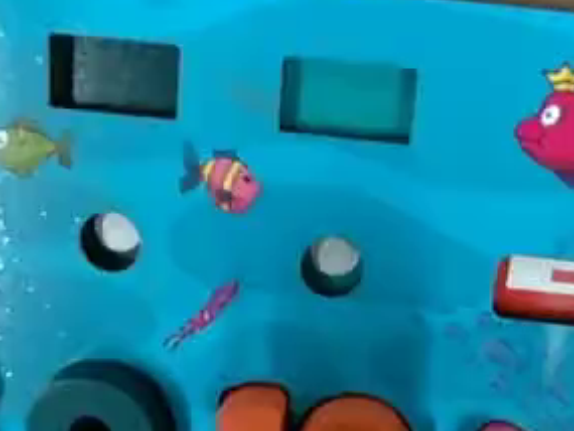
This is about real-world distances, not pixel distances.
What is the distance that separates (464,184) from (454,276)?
0.019 meters

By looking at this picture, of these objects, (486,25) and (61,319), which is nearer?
(486,25)

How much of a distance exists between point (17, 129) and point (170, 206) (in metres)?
0.033

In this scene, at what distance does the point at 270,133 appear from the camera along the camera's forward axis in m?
0.150

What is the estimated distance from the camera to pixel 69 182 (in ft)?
0.518

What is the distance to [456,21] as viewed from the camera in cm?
13.9

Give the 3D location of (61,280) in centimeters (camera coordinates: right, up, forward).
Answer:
(-4.5, -1.3, 16.3)

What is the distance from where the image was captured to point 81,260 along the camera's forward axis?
0.162 m

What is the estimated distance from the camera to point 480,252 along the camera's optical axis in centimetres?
14.9

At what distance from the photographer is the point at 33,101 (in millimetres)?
155

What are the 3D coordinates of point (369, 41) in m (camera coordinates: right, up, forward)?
(0.015, 0.032, 0.143)

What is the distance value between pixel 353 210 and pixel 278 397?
0.136ft

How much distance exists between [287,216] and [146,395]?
1.88 inches

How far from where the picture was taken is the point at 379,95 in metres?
0.146

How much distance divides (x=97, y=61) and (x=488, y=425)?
10.6cm

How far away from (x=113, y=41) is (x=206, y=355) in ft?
0.213

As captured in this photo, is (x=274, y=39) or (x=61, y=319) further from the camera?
(x=61, y=319)

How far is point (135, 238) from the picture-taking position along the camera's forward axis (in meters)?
0.161

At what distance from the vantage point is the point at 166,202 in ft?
0.511

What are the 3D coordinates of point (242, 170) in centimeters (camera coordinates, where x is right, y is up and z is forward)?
(-0.8, 0.9, 15.2)
